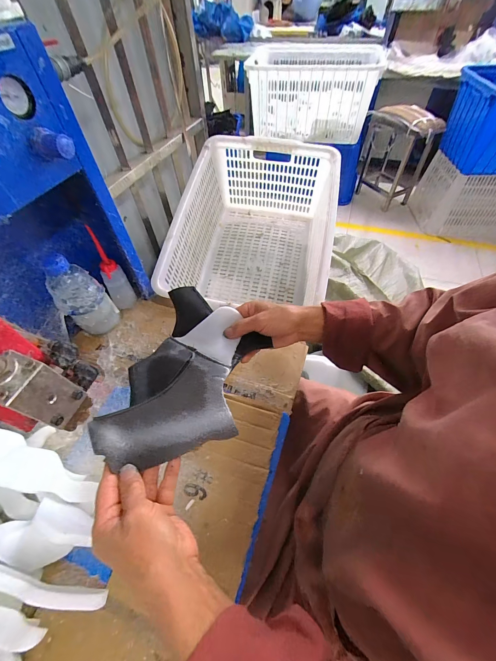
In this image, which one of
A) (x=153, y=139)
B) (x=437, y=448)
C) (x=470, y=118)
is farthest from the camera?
(x=470, y=118)

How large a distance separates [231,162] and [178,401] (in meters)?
0.822

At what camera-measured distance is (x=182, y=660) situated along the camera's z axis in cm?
20.1

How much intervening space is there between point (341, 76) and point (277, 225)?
1.271 m

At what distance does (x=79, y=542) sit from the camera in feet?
1.110

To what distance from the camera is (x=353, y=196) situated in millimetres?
2091

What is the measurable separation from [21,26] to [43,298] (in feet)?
1.231

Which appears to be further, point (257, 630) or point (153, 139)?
point (153, 139)

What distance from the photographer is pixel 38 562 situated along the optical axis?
34.9 centimetres

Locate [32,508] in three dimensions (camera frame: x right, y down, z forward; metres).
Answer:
(-0.306, 0.253, 0.392)

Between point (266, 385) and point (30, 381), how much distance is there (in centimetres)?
38.0

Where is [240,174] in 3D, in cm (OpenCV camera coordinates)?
(-2.4, -51.1, 90.8)

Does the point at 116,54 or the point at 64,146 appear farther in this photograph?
the point at 116,54

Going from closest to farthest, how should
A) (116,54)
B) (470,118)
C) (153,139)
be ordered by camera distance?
(116,54), (153,139), (470,118)

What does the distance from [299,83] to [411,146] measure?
753 mm

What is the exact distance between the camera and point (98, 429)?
0.317 meters

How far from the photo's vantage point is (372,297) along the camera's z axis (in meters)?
0.865

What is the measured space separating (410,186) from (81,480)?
2276 millimetres

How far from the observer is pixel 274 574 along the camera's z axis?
0.422 metres

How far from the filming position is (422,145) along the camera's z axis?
166.6 cm

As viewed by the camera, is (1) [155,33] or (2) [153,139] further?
(2) [153,139]

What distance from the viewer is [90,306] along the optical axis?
0.531 metres

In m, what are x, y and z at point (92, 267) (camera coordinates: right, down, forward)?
(-0.335, -0.137, 0.599)
